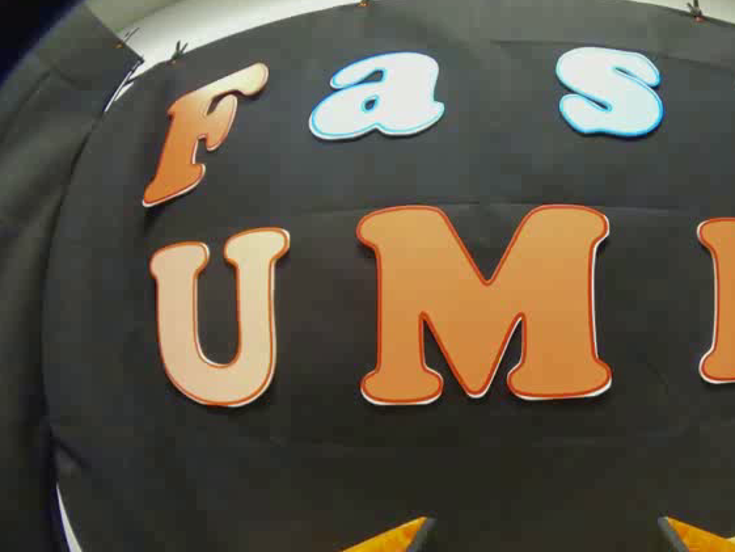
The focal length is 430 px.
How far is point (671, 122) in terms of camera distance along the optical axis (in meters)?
0.574

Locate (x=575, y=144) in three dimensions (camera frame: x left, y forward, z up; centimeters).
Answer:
(-31.2, 59.4, 25.5)

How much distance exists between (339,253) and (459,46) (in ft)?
1.631

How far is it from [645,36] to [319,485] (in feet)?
3.760

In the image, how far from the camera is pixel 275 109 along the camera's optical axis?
2.543ft

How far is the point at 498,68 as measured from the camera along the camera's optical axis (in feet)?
2.165

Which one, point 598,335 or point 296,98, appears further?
point 296,98

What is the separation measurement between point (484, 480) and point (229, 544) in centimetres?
54.7

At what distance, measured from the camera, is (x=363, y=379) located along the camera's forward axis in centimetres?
61.2

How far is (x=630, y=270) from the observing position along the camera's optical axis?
1.824 feet

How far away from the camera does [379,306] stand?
2.037 ft

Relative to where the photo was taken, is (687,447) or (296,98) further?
(296,98)

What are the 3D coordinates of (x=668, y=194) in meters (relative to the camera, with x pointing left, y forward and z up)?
(-0.473, 0.550, 0.176)

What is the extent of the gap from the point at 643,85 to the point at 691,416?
0.690 m

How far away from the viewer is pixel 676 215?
54.5 cm

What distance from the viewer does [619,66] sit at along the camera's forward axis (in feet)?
1.967

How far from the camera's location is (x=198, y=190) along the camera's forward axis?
785mm

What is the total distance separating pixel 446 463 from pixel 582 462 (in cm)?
21.6

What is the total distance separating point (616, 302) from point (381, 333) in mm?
364

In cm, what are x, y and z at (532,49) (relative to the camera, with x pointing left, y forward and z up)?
(-24.9, 65.3, 50.3)
